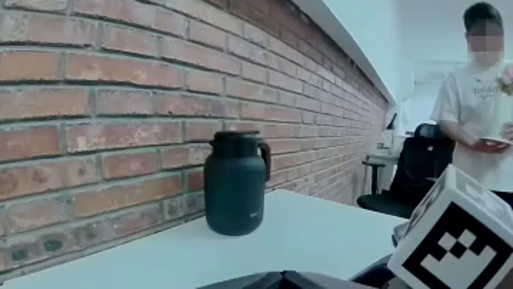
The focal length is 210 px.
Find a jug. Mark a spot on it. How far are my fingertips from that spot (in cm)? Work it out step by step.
Where the fingertips would meet: at (299, 274), depth ~ 11.0 cm
Jug: at (237, 176), depth ~ 41.5 cm
Ahead = object depth - fingertip depth = 41.5 - 11.0 = 30.5 cm
Right of the fingertips ~ -9.9 cm
Down from the fingertips ~ -5.1 cm
Distance = sqrt(ahead**2 + right**2 + down**2) = sqrt(30.5**2 + (-9.9)**2 + (-5.1)**2) = 32.5 cm
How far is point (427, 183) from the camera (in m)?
1.521
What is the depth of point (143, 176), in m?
0.384
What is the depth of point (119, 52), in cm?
29.5
